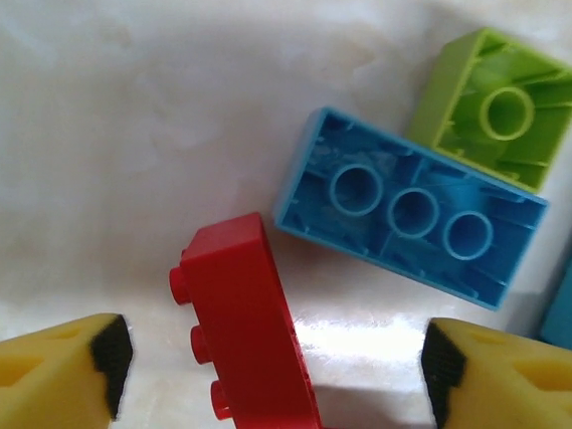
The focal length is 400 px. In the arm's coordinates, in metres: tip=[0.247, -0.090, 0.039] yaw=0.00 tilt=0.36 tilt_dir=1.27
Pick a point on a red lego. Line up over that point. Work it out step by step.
Red lego: at (225, 273)
Spot straight below the gripper: (275, 335)
Offset right in the picture ≈ -0.011 m
Offset up in the picture ≈ 0.017 m
Picture right, in the arm's axes = (cos(yaw), sin(yaw)) = (cos(0.00), sin(0.00)) = (1.000, 0.000)
Picture up, in the arm's axes = (-sin(yaw), cos(yaw)) = (0.000, 1.000)
Move = offset right × picture right + offset up × picture up = -0.011 × (1.000, 0.000) + 0.017 × (0.000, 1.000) = (-0.011, 0.017) m
Target = tip + move = (0.247, -0.090) + (-0.011, 0.017) = (0.236, -0.073) m
Distance to move = √((-0.011)² + 0.017²) = 0.02025 m
Lined up before moving (within 0.02 m)? 0.02025 ≥ 0.02, so no
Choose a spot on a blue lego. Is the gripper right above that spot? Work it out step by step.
Blue lego: at (366, 193)
Spot straight below the gripper: (275, 335)
Offset right in the picture ≈ 0.024 m
Offset up in the picture ≈ 0.033 m
Picture right, in the arm's axes = (cos(yaw), sin(yaw)) = (cos(0.00), sin(0.00)) = (1.000, 0.000)
Picture up, in the arm's axes = (-sin(yaw), cos(yaw)) = (0.000, 1.000)
Move = offset right × picture right + offset up × picture up = 0.024 × (1.000, 0.000) + 0.033 × (0.000, 1.000) = (0.024, 0.033) m
Target = tip + move = (0.247, -0.090) + (0.024, 0.033) = (0.271, -0.057) m
Distance to move = √(0.024² + 0.033²) = 0.041 m
Lined up (within 0.02 m)? 0.041 ≥ 0.02, so no
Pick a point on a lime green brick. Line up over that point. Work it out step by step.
Lime green brick: at (501, 101)
Spot straight below the gripper: (275, 335)
Offset right in the picture ≈ 0.062 m
Offset up in the picture ≈ 0.057 m
Picture right, in the arm's axes = (cos(yaw), sin(yaw)) = (cos(0.00), sin(0.00)) = (1.000, 0.000)
Picture up, in the arm's axes = (-sin(yaw), cos(yaw)) = (0.000, 1.000)
Move = offset right × picture right + offset up × picture up = 0.062 × (1.000, 0.000) + 0.057 × (0.000, 1.000) = (0.062, 0.057) m
Target = tip + move = (0.247, -0.090) + (0.062, 0.057) = (0.309, -0.033) m
Distance to move = √(0.062² + 0.057²) = 0.084 m
Lined up before moving (within 0.02 m)? 0.084 ≥ 0.02, so no
